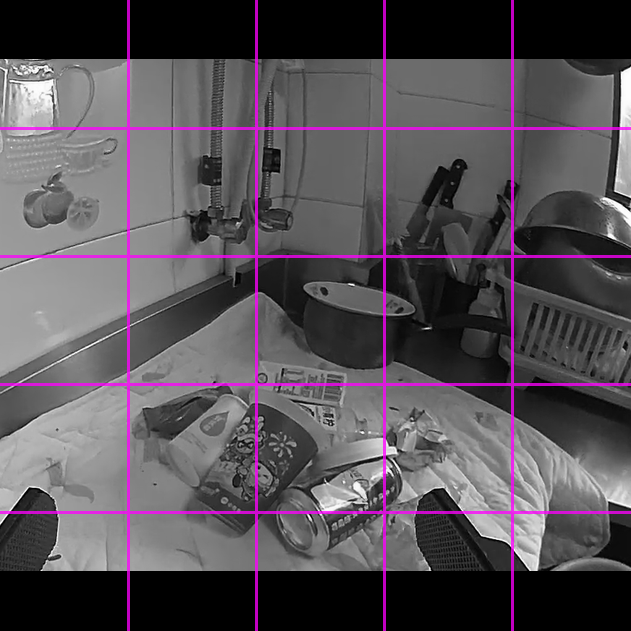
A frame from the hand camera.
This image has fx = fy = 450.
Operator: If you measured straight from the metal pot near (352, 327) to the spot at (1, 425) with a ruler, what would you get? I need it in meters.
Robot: Approx. 0.485 m.
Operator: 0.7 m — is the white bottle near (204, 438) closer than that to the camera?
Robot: Yes.
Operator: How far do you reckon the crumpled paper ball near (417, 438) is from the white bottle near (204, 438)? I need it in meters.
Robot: Approx. 0.230 m.
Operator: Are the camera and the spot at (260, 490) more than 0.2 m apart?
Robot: Yes.
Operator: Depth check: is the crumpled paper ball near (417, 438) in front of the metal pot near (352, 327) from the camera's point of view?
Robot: Yes.
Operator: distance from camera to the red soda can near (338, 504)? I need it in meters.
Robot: Approx. 0.340 m.
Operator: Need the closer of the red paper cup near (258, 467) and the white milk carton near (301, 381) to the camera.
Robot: The red paper cup.
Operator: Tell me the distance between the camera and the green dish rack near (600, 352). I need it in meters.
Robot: Approx. 0.619 m.
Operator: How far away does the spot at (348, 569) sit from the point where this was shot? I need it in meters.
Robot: Approx. 0.340 m.
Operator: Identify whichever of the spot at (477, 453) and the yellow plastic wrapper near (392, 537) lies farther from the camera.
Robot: The spot at (477, 453).
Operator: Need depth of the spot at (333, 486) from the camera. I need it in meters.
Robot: Approx. 0.353 m.
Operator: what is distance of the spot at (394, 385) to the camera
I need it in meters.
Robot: Approx. 0.651 m.
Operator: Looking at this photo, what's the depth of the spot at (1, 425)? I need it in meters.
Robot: Approx. 0.338 m.
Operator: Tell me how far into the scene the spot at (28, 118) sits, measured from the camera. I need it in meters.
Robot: Approx. 0.329 m.
